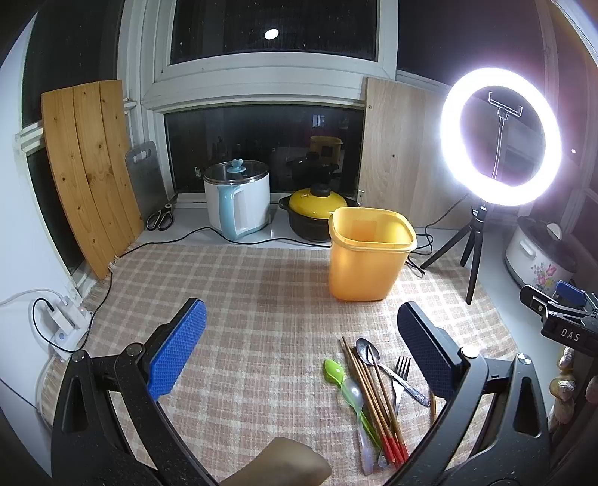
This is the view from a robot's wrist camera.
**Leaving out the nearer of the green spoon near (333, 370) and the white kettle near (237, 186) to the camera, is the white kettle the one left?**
yes

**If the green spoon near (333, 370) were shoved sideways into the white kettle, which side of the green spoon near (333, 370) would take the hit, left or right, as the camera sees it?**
left

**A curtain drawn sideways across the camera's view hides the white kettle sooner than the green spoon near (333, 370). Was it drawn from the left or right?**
left

